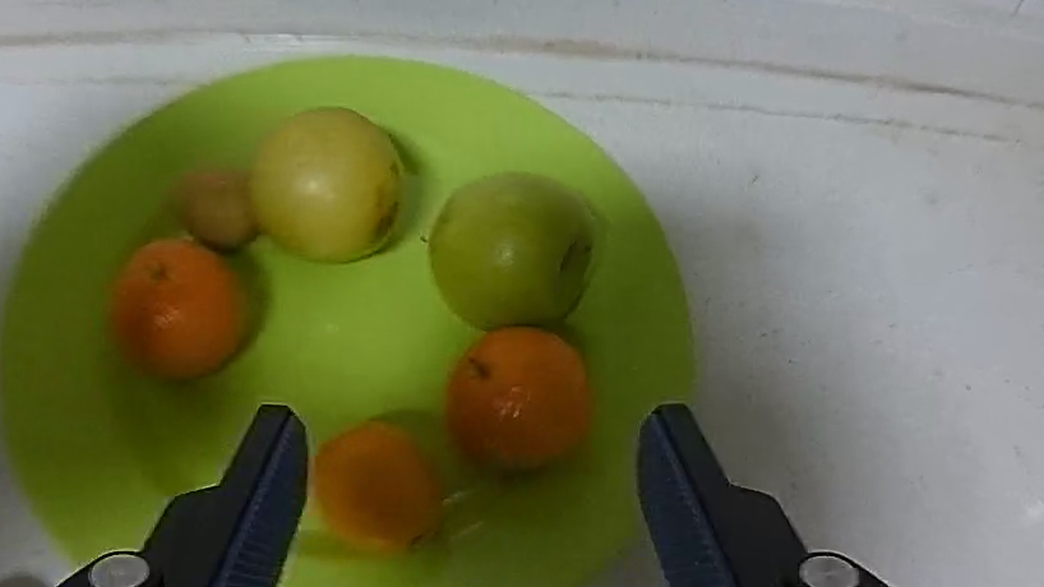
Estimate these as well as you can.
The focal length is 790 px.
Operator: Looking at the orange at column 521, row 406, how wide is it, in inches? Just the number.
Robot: 1.5
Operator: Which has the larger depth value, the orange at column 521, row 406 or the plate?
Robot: plate
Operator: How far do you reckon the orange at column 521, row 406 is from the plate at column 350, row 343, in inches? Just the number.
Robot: 2.7
